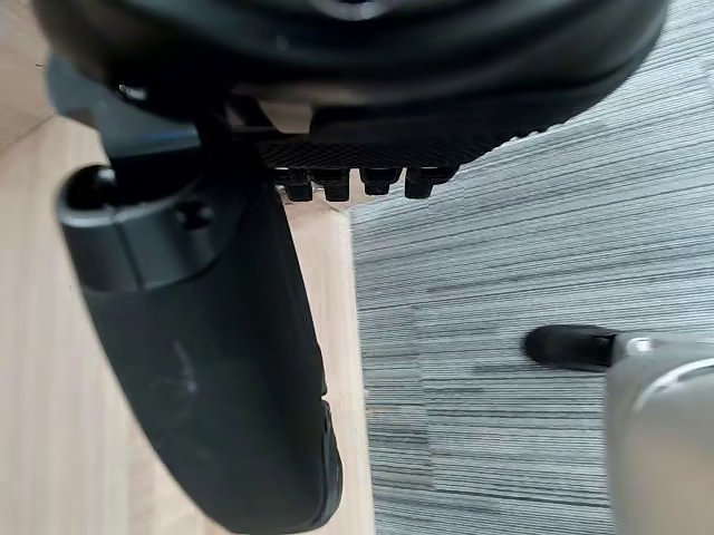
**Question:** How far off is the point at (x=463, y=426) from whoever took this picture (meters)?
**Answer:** 0.581 m

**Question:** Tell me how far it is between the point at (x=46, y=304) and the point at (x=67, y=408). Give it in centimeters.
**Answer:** 8.8 cm

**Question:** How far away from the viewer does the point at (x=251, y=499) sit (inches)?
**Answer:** 3.0 in

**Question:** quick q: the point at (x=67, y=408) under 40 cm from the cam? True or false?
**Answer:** True

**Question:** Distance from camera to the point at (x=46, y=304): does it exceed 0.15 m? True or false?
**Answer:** True

